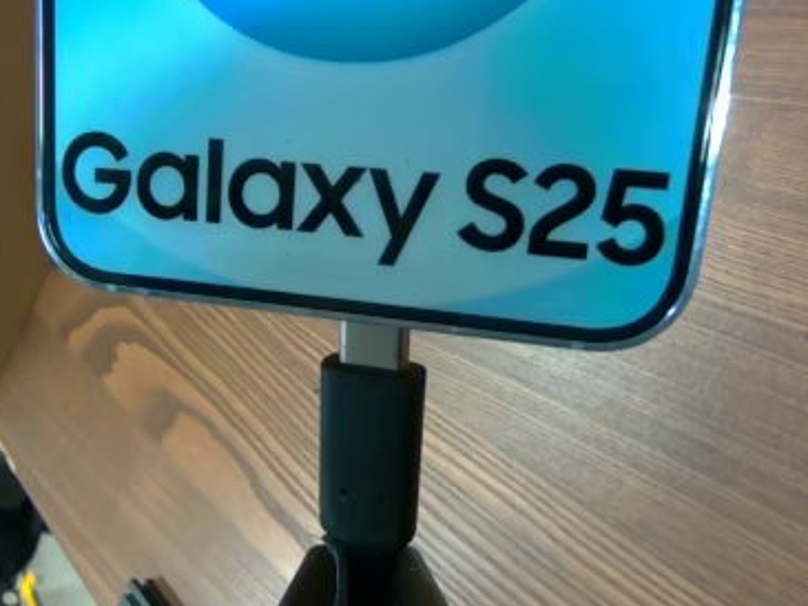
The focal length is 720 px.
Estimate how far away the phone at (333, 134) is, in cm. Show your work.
Physical span ≈ 6.6 cm
Opposite edges: (38, 134), (720, 134)
Span in pixels = 720 - 38 = 682 px
Depth = focal length × physical span / span in pixels = 720 × 6.6 / 682 = 7.0 cm
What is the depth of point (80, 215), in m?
0.074
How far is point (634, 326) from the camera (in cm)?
6.8
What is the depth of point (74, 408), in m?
0.717
